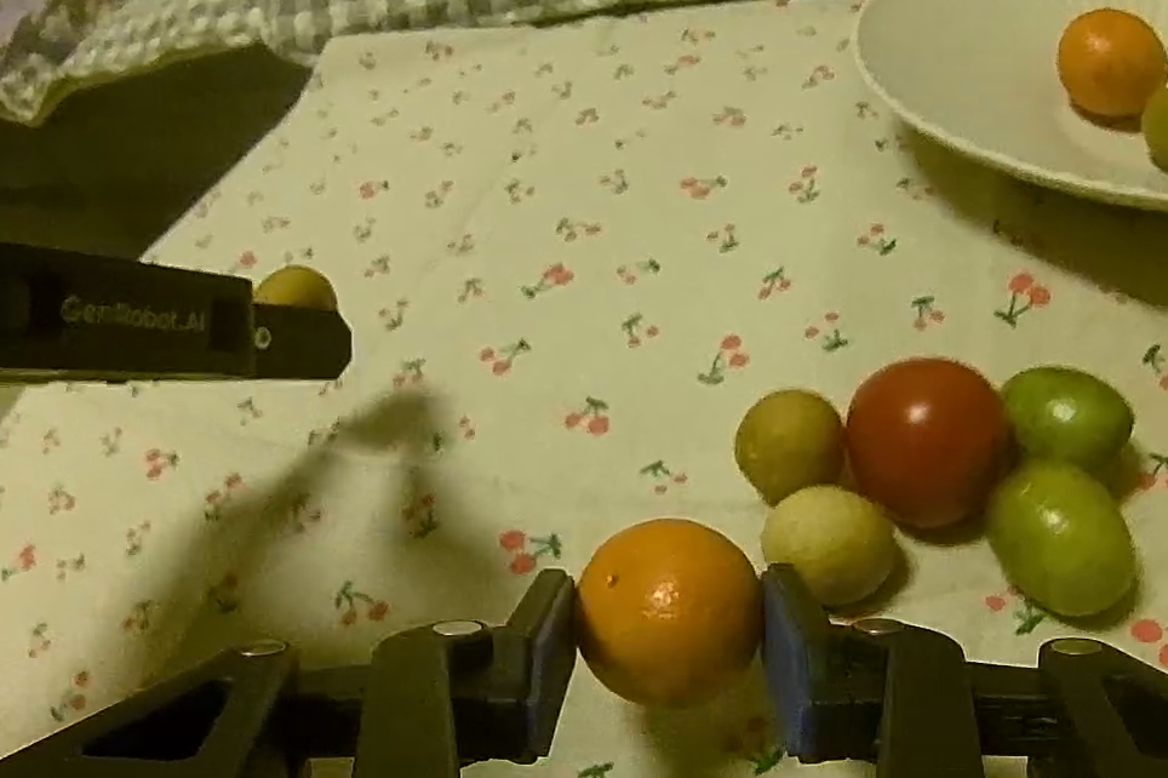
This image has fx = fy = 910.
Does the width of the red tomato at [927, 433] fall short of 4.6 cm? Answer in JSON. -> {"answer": true}
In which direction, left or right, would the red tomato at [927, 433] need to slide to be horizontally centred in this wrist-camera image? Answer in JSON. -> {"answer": "left"}
